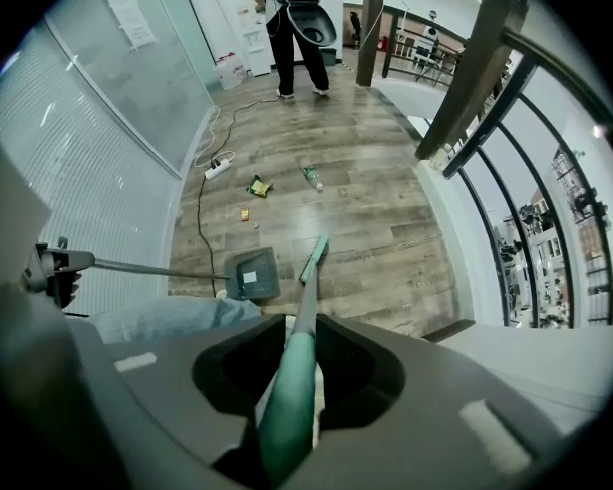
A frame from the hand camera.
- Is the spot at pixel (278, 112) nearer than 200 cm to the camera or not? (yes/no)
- Yes
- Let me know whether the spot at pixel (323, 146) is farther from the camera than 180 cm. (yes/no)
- No
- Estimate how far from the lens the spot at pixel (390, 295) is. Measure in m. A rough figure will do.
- I'd say 0.70 m.
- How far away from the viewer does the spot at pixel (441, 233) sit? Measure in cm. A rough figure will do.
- Approximately 76 cm.
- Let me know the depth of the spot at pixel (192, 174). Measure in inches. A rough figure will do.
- That's 42 in.
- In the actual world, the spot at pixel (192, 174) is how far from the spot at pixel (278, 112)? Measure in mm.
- Around 1015 mm, point to point.
